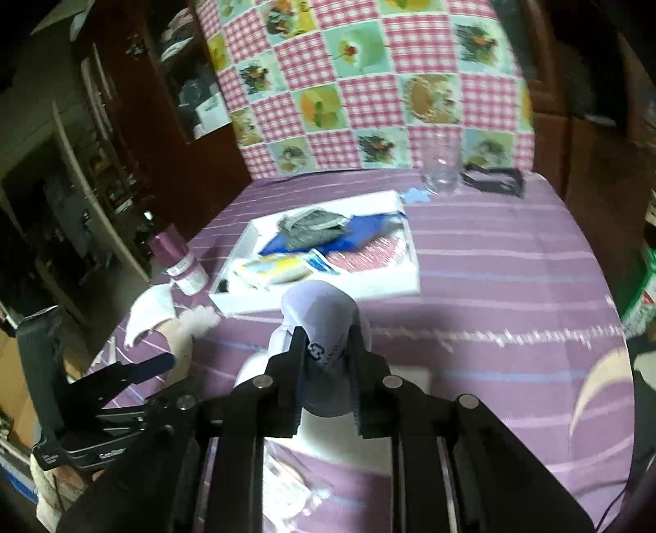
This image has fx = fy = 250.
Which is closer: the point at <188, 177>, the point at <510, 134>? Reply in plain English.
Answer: The point at <510, 134> is in front.
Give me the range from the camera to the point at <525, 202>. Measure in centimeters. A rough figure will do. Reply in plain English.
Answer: Looks like 33 centimeters.
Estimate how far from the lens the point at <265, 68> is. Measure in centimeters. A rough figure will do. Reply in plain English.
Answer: The depth is 44 centimeters.
